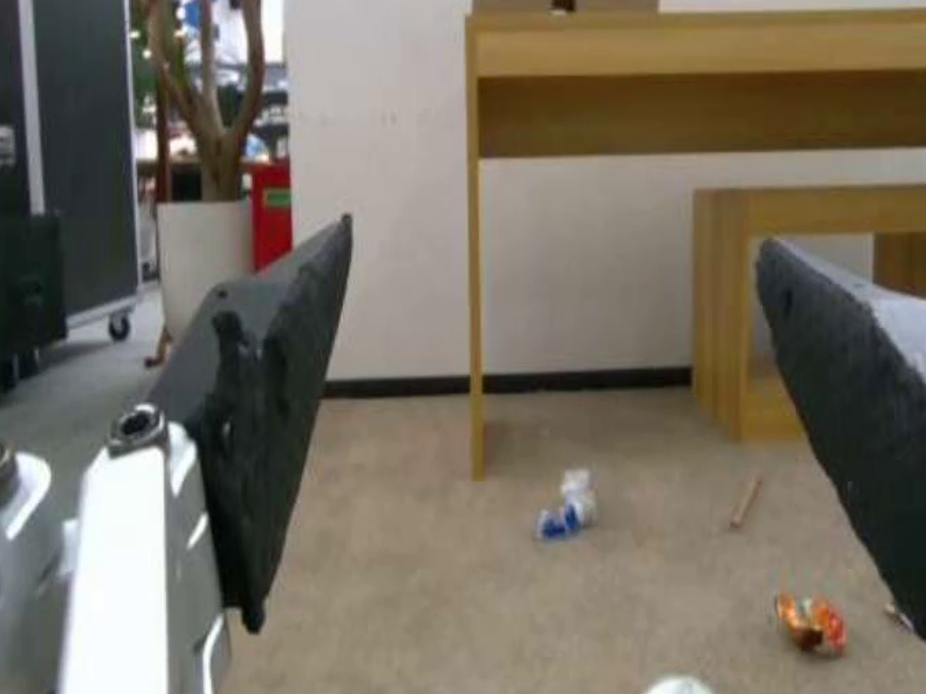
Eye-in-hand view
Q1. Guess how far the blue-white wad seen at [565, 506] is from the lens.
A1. About 48.4 inches

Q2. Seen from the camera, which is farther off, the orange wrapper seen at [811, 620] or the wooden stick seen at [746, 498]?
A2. The wooden stick

